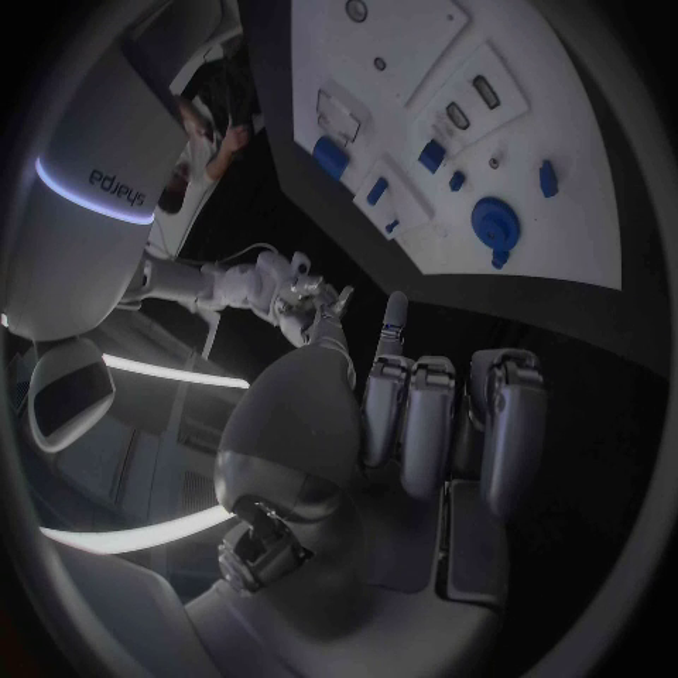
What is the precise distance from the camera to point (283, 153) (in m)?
0.387

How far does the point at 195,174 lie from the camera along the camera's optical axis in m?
0.871

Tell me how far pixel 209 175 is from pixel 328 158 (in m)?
1.264

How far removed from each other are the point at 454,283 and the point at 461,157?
22.3 centimetres

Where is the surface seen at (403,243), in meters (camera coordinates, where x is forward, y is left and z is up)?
(0.368, -0.129, 0.162)

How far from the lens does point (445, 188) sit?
0.606ft

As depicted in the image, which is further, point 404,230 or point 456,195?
point 404,230

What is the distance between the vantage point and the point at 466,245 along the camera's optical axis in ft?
0.751

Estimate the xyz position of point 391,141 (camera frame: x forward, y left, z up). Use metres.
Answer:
(0.182, -0.062, 0.196)

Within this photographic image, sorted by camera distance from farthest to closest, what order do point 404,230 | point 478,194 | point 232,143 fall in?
1. point 232,143
2. point 404,230
3. point 478,194

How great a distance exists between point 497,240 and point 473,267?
0.095m

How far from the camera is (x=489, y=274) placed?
230 millimetres

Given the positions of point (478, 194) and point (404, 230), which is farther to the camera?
point (404, 230)

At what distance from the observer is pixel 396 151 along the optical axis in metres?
0.192

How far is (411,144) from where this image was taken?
0.545ft

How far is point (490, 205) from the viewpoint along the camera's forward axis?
0.470ft

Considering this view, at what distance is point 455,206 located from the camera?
195mm

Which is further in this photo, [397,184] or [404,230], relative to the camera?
[404,230]

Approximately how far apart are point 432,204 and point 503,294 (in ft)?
0.504

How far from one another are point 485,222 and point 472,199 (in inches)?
1.12

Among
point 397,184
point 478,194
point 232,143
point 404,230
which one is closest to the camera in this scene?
point 478,194

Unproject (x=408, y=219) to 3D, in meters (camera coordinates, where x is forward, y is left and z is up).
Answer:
(0.273, -0.109, 0.156)
